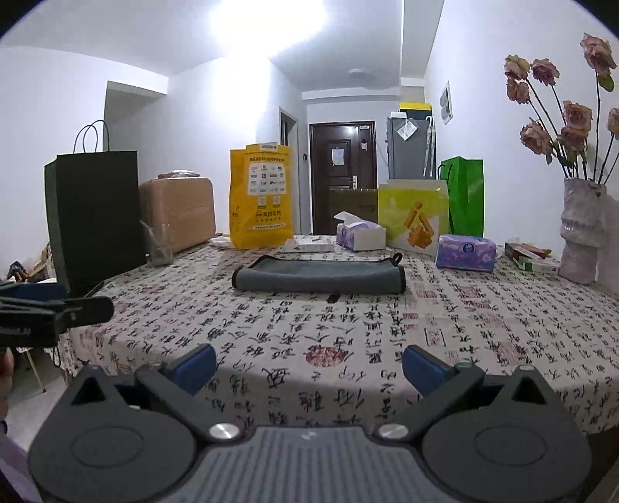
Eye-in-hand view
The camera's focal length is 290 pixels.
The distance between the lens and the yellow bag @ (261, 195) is 77 centimeters.
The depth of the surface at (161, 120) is 297 centimeters.
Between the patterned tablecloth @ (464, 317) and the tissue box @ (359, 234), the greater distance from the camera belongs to the tissue box.
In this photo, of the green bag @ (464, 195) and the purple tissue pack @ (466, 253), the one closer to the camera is the purple tissue pack.
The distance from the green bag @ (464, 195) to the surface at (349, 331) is 56 centimeters.
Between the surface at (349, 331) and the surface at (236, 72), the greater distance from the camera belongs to the surface at (236, 72).
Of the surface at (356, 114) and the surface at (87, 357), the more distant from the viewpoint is the surface at (356, 114).
